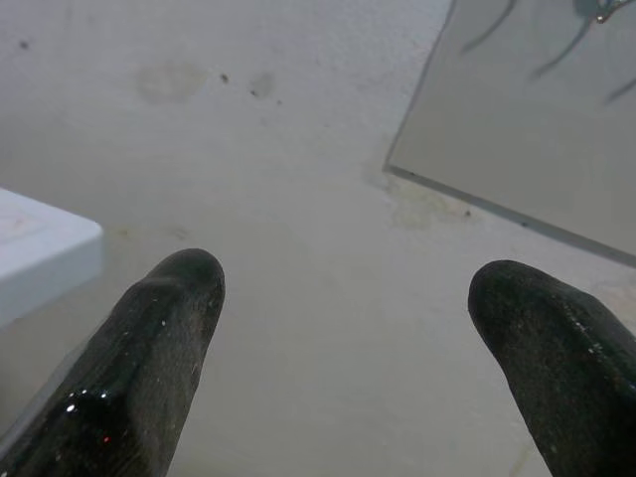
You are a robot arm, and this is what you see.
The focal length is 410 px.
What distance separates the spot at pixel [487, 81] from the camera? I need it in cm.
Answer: 34.2
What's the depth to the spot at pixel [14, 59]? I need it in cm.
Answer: 42.8
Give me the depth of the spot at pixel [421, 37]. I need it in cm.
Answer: 34.3
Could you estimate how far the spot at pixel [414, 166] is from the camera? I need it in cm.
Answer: 37.7
